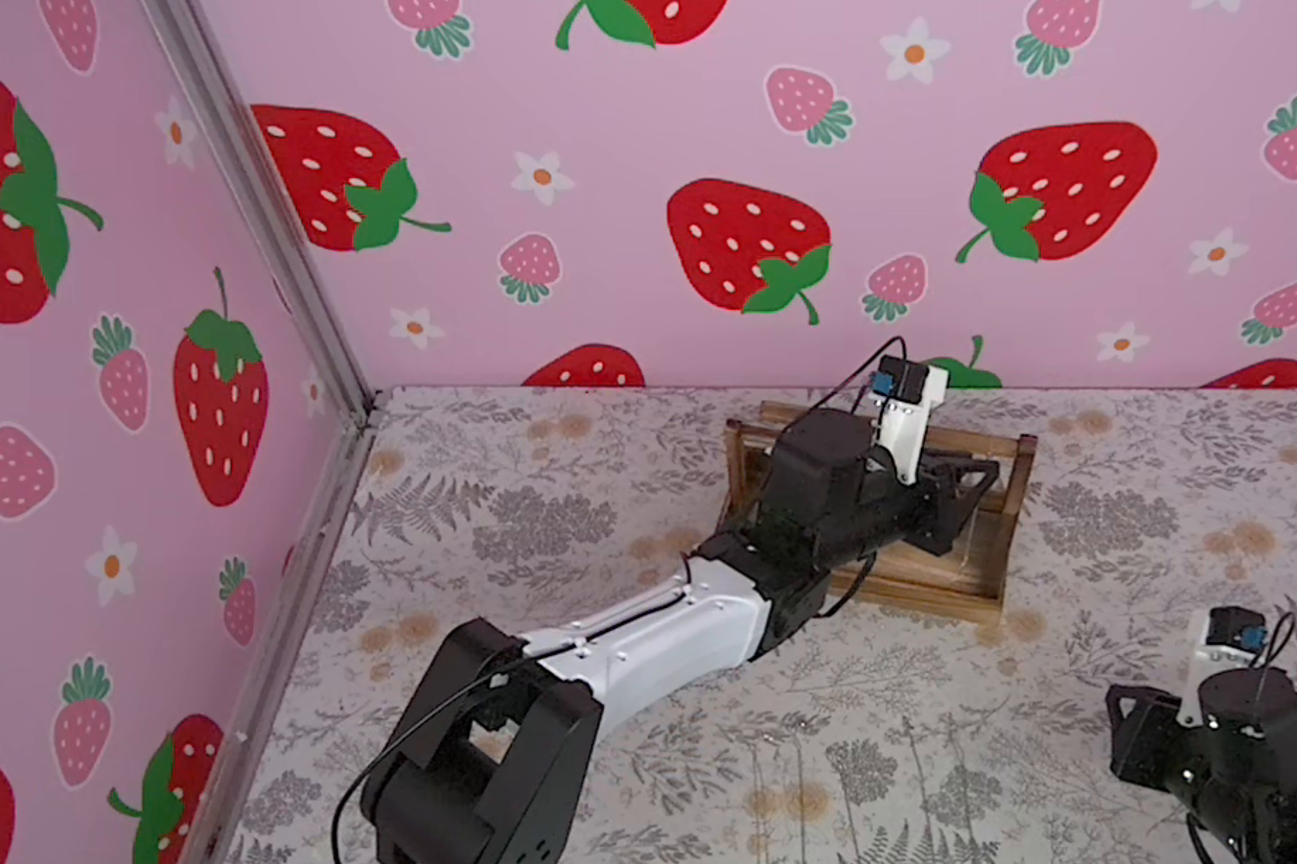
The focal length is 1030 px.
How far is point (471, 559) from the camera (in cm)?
109.3
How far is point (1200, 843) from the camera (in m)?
0.74
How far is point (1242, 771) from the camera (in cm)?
64.6
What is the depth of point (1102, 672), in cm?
100.2
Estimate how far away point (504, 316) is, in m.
1.18
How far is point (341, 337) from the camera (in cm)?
119.1
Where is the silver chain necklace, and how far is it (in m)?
(760, 747), 0.958 m
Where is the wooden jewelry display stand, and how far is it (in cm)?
(970, 580), 105.1 cm
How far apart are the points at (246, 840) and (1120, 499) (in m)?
0.92
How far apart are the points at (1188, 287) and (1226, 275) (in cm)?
4.2
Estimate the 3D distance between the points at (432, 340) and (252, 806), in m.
0.54
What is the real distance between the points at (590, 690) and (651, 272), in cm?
71.9
